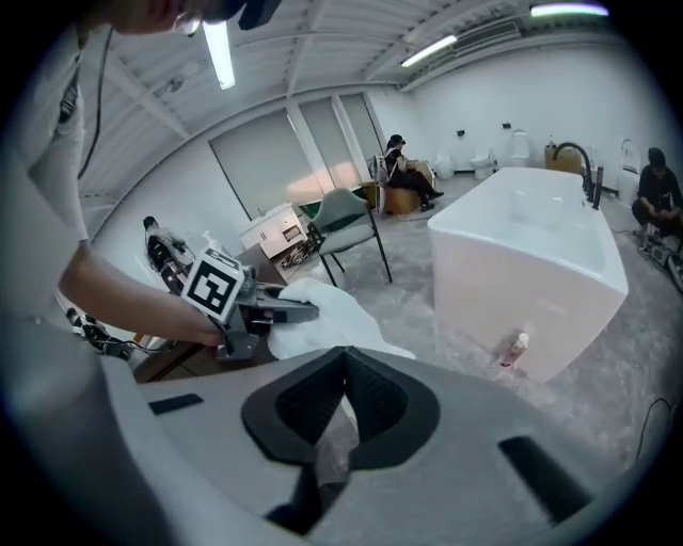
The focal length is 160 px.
the spot at pixel (446, 267) camera range	0.62m
line length the spot at pixel (378, 122) to the spot at pixel (219, 311)	4.50m
the spot at pixel (378, 122) range from camera	2.91m
the spot at pixel (281, 160) vs the spot at pixel (285, 352) nearer	the spot at pixel (285, 352)
farther from lens, the spot at pixel (402, 140) or the spot at pixel (219, 311)	the spot at pixel (402, 140)
the spot at pixel (367, 127) camera range	3.05m
est. distance the spot at pixel (446, 267) to the spot at pixel (281, 160)	3.35m
